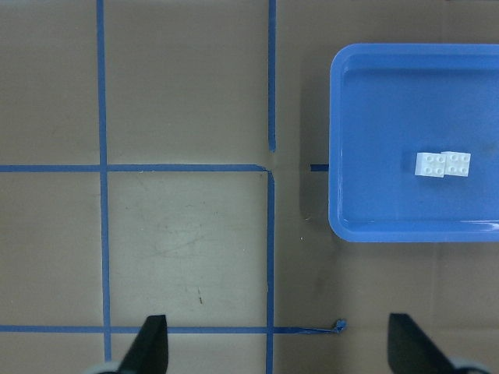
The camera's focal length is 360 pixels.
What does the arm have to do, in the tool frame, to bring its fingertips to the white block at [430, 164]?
23.0 cm to the right; 5.3 cm up; 34.5 cm forward
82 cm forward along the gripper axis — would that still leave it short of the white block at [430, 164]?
No
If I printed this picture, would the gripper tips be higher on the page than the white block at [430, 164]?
No
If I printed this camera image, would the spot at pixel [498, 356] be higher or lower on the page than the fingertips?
Lower
